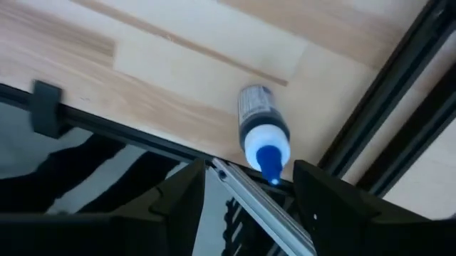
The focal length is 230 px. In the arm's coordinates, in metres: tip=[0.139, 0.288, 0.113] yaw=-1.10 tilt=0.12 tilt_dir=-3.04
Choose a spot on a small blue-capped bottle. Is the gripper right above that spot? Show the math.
Small blue-capped bottle: at (259, 131)
Spot straight below the gripper: (246, 109)
Gap right in the image ~ 0.008 m
Gap up in the image ~ -0.004 m
Image right, in the arm's axes = (cos(yaw), sin(yaw)) = (cos(-1.10), sin(-1.10)) = (0.454, -0.891)
Image up, in the arm's axes = (-sin(yaw), cos(yaw)) = (0.891, 0.454)
Move = gap right * image right + gap up * image up = 0.008 * (0.454, -0.891) + (-0.004) * (0.891, 0.454) = (0.000, -0.009) m
Goal = tip + move = (0.139, 0.288) + (0.000, -0.009) = (0.139, 0.279) m
Distance to move = sqrt(0.000**2 + (-0.009)**2) = 0.009 m
Lined up (within 0.02 m)? 0.009 < 0.02, so yes
